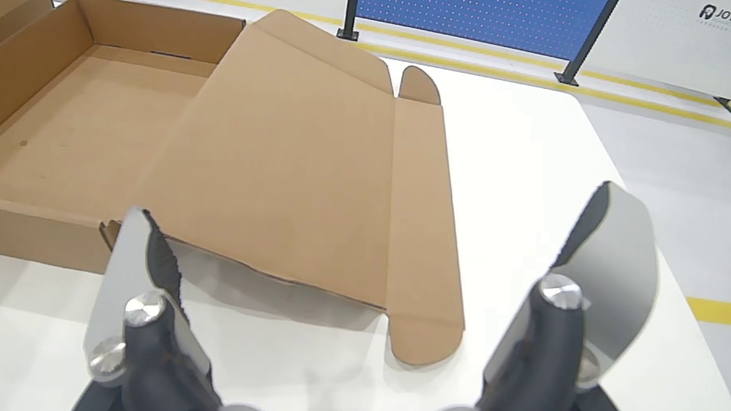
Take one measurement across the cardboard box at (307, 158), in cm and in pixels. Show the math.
Actual size ≈ 27.1 cm
Edge pixels: (195, 98), (454, 238)
Size in the image = √((454 - 195)² + (238 - 98)²) = 294 px
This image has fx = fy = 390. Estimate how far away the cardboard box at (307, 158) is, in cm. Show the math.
Distance = focal length · actual size / size in the image = 390 · 27.1 / 294 = 35.9 cm
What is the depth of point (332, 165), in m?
0.358
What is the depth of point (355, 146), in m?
0.392
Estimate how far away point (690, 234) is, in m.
1.599
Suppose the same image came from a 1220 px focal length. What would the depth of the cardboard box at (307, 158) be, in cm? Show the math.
Distance = focal length · actual size / size in the image = 1220 · 27.1 / 294 = 112.5 cm
